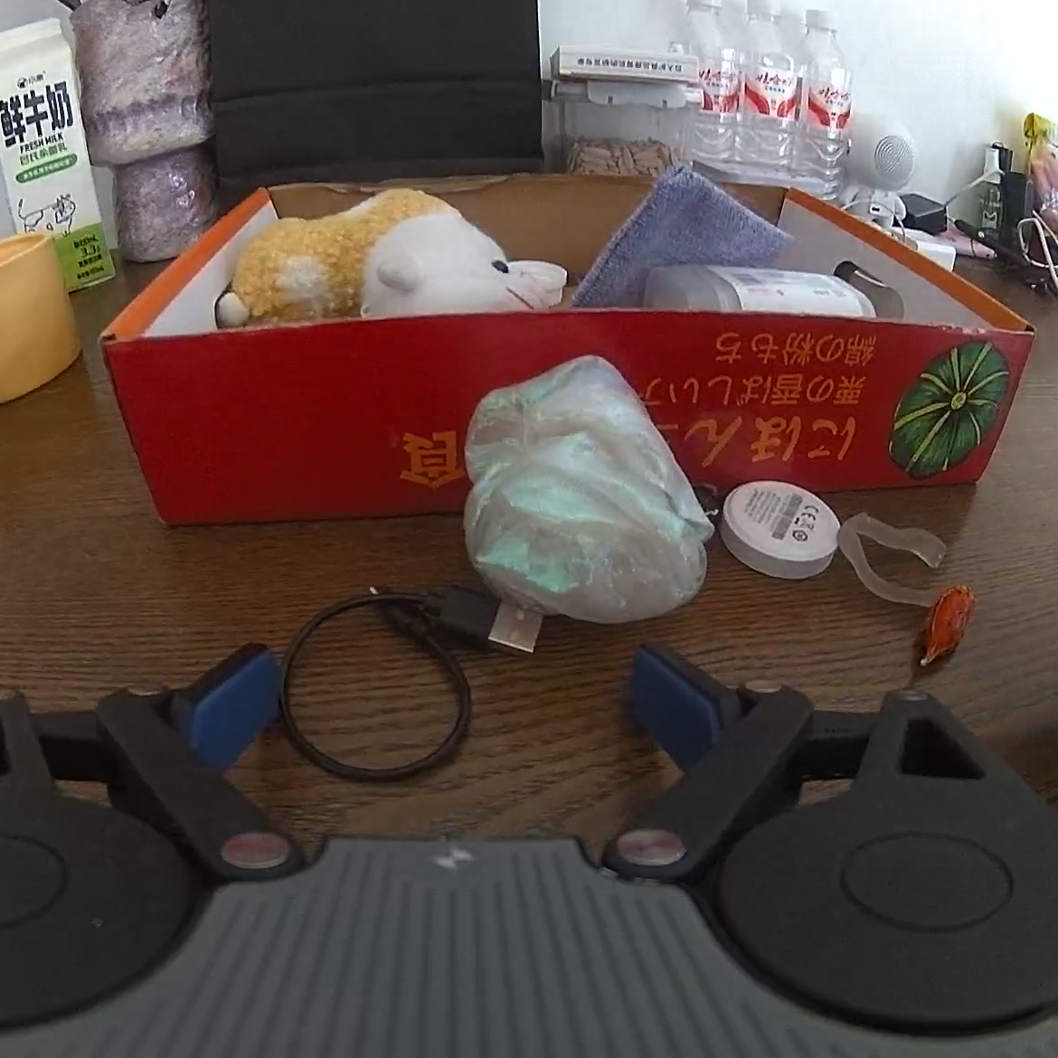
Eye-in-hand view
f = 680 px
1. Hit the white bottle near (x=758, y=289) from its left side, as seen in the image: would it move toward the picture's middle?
No.
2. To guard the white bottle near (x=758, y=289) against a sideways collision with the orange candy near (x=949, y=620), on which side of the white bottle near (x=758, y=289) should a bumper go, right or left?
Right.
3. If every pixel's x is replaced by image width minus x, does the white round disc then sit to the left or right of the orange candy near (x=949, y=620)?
Right.
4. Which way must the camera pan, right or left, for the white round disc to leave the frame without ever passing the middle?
Left.
